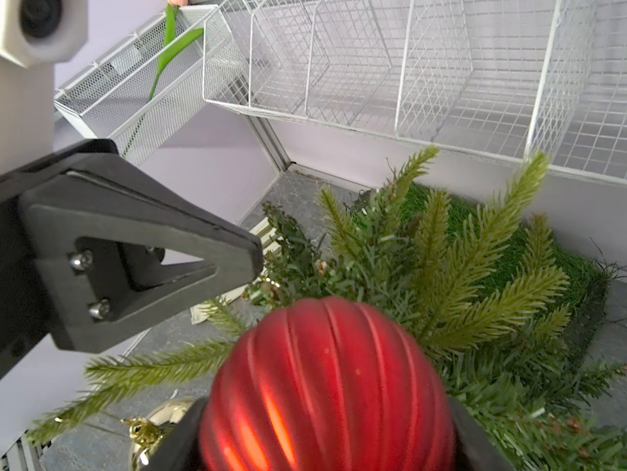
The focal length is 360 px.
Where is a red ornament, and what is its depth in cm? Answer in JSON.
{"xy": [327, 435], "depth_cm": 6.4}
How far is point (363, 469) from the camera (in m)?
0.062
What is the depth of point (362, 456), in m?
0.063
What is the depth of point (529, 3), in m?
0.325
